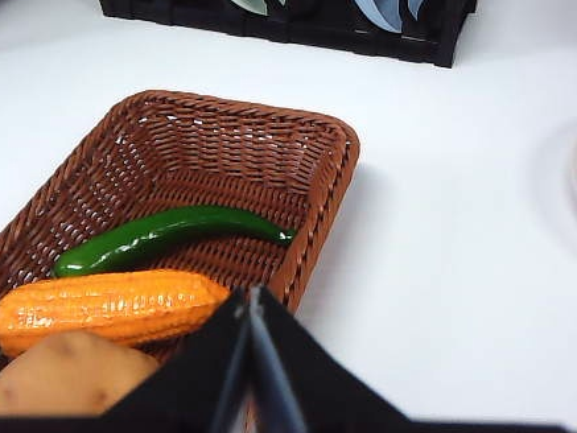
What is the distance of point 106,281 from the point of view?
34.0 centimetres

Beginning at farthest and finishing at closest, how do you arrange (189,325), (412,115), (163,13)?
(163,13) → (412,115) → (189,325)

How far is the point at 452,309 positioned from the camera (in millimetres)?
390

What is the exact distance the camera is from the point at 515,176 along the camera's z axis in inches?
18.46

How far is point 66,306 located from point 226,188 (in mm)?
167

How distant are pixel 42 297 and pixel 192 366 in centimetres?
27.0

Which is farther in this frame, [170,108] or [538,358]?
[170,108]

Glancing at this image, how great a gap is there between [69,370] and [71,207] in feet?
0.487

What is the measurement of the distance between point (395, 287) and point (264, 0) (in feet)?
1.144

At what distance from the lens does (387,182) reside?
472mm

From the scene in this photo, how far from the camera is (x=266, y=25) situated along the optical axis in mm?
620

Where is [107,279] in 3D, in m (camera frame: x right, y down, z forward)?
(-0.105, 0.036, 0.341)

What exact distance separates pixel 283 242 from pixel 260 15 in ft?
1.023

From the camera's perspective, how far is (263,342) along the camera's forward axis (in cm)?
10.4

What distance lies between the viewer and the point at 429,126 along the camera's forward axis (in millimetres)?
517

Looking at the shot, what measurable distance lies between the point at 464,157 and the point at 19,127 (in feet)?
1.318

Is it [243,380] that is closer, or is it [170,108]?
[243,380]

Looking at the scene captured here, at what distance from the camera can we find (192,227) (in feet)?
1.303

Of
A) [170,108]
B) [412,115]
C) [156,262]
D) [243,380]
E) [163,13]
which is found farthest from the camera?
[163,13]

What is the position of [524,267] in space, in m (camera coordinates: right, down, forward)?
(0.156, 0.033, 0.409)

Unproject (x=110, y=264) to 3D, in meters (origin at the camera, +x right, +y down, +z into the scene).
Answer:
(-0.113, 0.031, 0.372)

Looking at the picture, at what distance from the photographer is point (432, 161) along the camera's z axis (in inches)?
19.15

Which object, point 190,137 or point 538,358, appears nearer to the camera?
point 538,358
